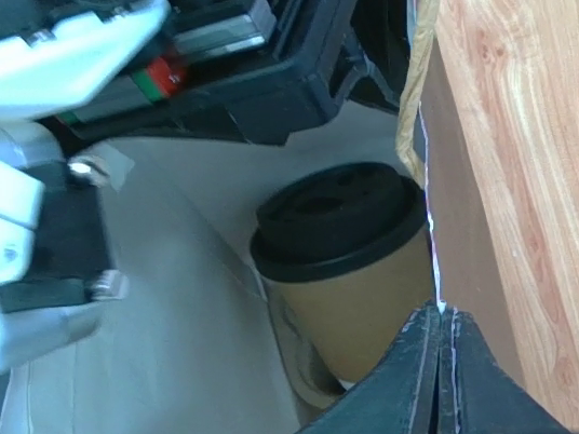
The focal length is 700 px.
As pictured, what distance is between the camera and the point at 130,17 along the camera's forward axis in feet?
0.474

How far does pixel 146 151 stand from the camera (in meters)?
0.320

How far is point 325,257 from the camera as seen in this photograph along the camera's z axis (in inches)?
12.57

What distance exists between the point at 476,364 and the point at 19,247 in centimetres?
7.4

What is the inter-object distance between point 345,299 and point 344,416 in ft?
0.781

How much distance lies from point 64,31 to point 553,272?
0.367 m

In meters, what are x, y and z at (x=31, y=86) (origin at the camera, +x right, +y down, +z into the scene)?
(-0.048, -0.025, 0.149)

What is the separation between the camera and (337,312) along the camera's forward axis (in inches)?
13.06

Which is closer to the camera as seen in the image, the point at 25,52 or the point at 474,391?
the point at 474,391

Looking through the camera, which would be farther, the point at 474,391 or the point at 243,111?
the point at 243,111

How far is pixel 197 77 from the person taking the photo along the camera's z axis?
14.9 centimetres

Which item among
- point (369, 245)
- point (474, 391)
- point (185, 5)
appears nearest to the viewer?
point (474, 391)

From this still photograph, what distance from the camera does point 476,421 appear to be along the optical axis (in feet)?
0.270

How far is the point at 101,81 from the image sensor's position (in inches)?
5.67

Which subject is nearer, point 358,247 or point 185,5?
point 185,5

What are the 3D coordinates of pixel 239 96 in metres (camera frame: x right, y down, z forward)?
(-0.009, -0.024, 0.145)

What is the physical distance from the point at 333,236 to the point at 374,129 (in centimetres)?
5.3

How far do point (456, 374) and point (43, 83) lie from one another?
0.098m

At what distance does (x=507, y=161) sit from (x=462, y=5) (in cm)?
12.2

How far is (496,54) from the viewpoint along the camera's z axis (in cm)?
48.2

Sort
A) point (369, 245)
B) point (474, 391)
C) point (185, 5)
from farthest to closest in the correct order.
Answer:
point (369, 245) > point (185, 5) > point (474, 391)

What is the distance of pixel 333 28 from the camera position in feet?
0.488

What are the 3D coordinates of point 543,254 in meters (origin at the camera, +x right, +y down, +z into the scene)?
(0.169, 0.025, 0.441)
